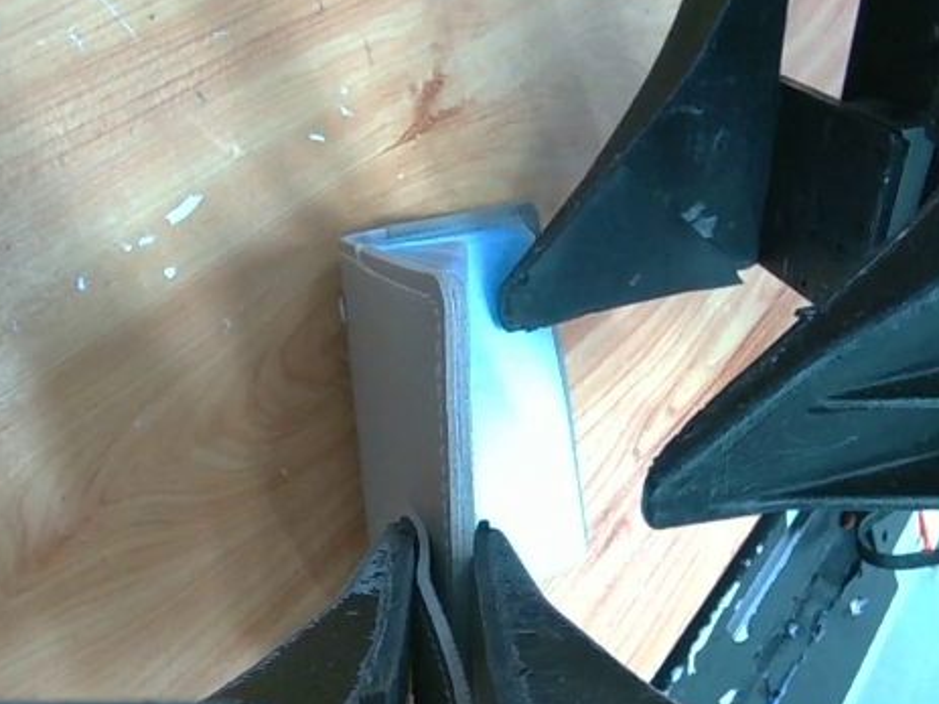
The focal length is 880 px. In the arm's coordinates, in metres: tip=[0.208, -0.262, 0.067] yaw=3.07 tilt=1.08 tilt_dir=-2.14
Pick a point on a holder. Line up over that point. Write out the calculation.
Holder: at (406, 382)
Where the gripper would land: (262, 515)
Gap right in the image ~ -0.010 m (measured in the arm's xy plane; from this camera angle, the point appears right of the landing spot)
Gap up in the image ~ 0.026 m
Image right, in the arm's axes = (cos(yaw), sin(yaw)) = (cos(3.07), sin(3.07)) = (-0.997, 0.072)
Image up, in the arm's axes = (-sin(yaw), cos(yaw)) = (-0.072, -0.997)
Move = gap right * image right + gap up * image up = -0.010 * (-0.997, 0.072) + 0.026 * (-0.072, -0.997) = (0.008, -0.027) m
Goal = tip + move = (0.208, -0.262) + (0.008, -0.027) = (0.216, -0.289) m
Length of the move = sqrt(0.008**2 + (-0.027)**2) = 0.028 m
Lined up before the move (within 0.02 m)? 0.028 >= 0.02, so no
